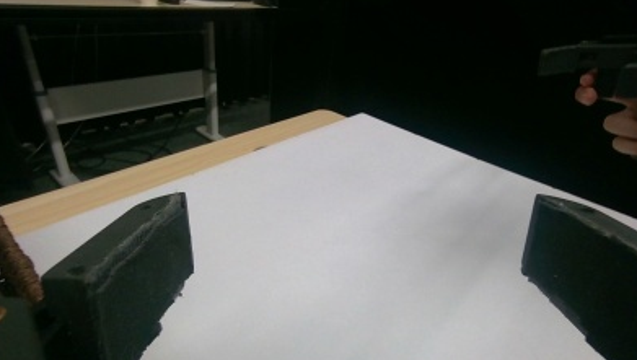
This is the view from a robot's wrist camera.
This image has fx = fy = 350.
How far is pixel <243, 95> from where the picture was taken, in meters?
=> 2.7 meters from the camera.
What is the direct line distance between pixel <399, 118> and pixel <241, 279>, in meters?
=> Just about 1.1 meters.
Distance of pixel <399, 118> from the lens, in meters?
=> That's 1.3 meters.
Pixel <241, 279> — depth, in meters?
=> That's 0.3 meters.
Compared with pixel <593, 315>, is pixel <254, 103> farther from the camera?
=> Yes
